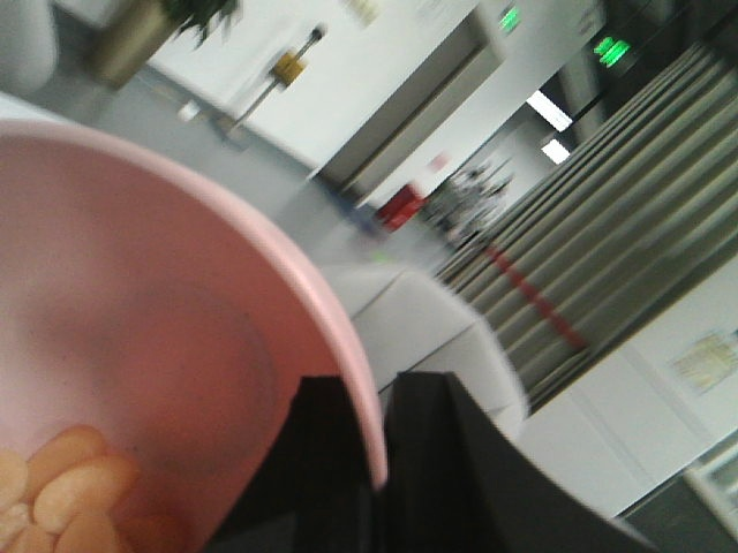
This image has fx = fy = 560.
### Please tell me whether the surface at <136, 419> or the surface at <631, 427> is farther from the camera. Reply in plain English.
Depth comparison of the surface at <136, 419> and the surface at <631, 427>: the farther is the surface at <631, 427>.

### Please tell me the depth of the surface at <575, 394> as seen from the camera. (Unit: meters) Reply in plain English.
Along the camera's viewing axis, the surface at <575, 394> is 2.52 meters out.

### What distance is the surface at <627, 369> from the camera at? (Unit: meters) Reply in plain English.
Measured from the camera, the surface at <627, 369> is 2.45 meters away.

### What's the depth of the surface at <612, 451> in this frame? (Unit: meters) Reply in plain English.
From the viewpoint of this photo, the surface at <612, 451> is 2.41 meters away.

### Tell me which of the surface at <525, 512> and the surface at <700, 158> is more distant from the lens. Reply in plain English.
As for the surface at <525, 512> and the surface at <700, 158>, the farther away is the surface at <700, 158>.

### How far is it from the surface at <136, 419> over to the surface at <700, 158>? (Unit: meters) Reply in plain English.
In the real scene, the surface at <136, 419> and the surface at <700, 158> are separated by 2.83 meters, point to point.

